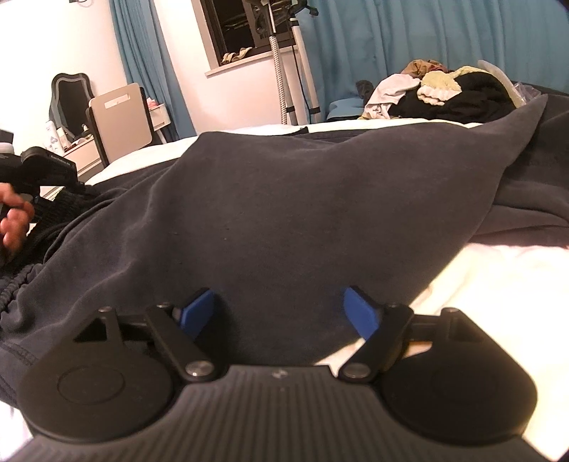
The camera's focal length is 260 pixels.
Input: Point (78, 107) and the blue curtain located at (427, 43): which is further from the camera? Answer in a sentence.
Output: Seen from the camera, of point (78, 107) and the blue curtain located at (427, 43) the further one is point (78, 107).
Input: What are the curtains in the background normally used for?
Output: Covering windows and blocking light
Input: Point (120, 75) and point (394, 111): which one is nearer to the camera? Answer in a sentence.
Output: Checking point (120, 75) against point (394, 111), the one with less depth is point (394, 111).
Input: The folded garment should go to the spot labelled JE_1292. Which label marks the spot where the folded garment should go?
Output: JE_1292
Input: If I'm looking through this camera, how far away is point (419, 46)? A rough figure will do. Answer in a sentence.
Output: The camera is separated from point (419, 46) by 92 cm.
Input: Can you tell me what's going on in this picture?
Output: A gripper camera looks across a large piece of dark fabric spread over a white surface, with a hand holding a black device at the left and curtains behind.
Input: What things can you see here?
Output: Dark fabric, a white surface, black gripper parts with blue tips, a hand with a black device, a pile of clothes, a chair, curtains and a metal stand.
